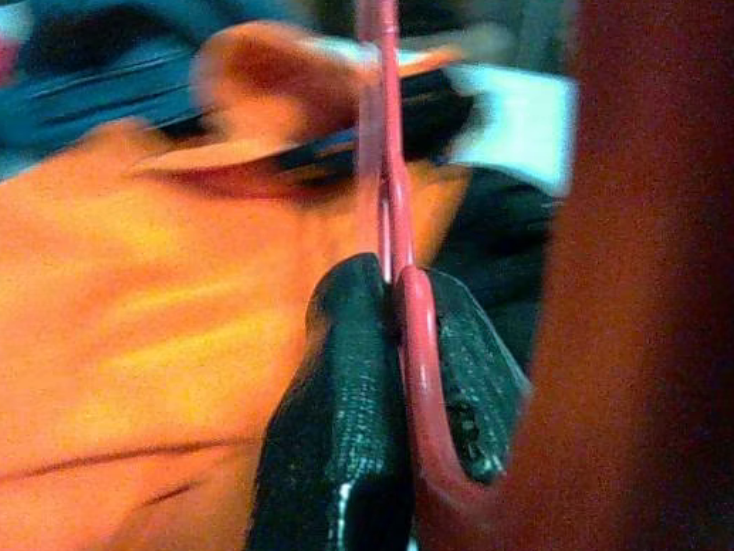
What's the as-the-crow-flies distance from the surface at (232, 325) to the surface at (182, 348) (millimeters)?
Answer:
Roughly 20mm
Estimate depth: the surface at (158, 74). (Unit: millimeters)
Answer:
Roughly 348mm
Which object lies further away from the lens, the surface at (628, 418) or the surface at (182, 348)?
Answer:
The surface at (182, 348)
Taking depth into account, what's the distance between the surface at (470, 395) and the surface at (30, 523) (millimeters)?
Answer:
Roughly 159mm
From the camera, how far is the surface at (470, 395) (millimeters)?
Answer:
Roughly 62mm
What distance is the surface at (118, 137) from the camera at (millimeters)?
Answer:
Roughly 279mm
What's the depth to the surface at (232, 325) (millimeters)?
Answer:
Roughly 210mm
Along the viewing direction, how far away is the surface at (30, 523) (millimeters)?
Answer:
Roughly 164mm
